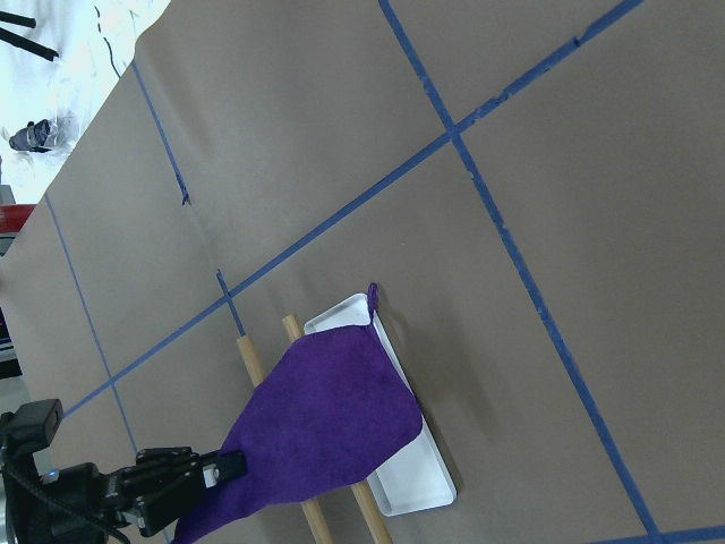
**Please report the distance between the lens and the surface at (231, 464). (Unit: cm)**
It's about 50.1 cm away.

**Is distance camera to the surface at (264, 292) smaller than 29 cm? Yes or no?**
no

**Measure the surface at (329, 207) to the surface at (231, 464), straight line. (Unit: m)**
Roughly 0.293 m in a straight line.

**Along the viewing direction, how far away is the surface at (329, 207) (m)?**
Approximately 0.609 m.

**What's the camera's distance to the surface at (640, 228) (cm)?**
41.8 cm, roughly.

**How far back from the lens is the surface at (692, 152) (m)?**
It's about 0.390 m away.

